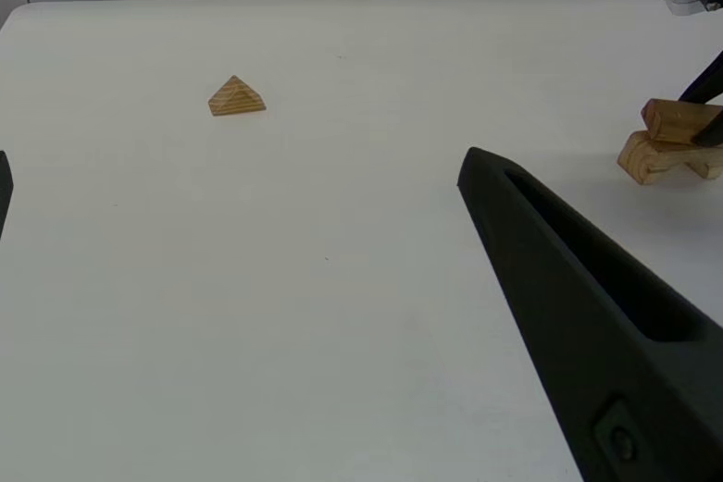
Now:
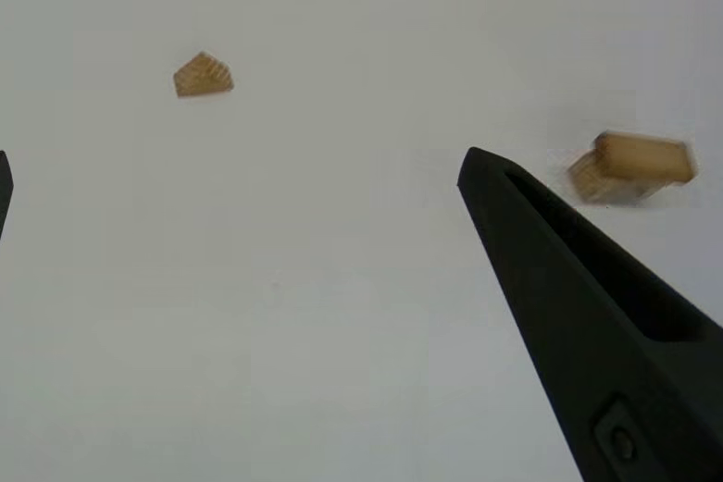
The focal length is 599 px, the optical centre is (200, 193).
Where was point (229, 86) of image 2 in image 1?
[261, 107]
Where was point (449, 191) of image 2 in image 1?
hidden
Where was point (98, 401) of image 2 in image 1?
[122, 356]
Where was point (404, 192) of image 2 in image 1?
[447, 180]
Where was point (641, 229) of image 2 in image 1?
[717, 207]
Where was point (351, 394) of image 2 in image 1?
[415, 351]
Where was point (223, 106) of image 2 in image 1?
[255, 125]
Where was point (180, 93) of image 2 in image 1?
[214, 112]
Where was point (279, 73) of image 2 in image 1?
[309, 98]
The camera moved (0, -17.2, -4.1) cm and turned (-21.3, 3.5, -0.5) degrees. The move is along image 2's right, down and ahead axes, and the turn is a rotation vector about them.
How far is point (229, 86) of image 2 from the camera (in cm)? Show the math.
Same point in image 1: (261, 107)
Lens distortion: small
With the camera's turn undone = (261, 107) rotated by (21.3, -3.5, 0.5) degrees = (231, -144)
Shift in y = -144 − 86 = -230 px
Pixels from centre = -144 − 193 = -337 px
Depth = (focal length × move down − pixels from centre × move ahead) ÷ shift = (599 × (-17.2) − (-337) × (-4.1)) ÷ (-230) = (-10302.8 − 1381.7) ÷ (-230) = -11684.5 ÷ (-230) = 50.8 cm
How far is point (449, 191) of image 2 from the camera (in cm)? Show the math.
Same point in image 1: hidden, so can't triangulate
Depth by eye ≈ 46.5 cm
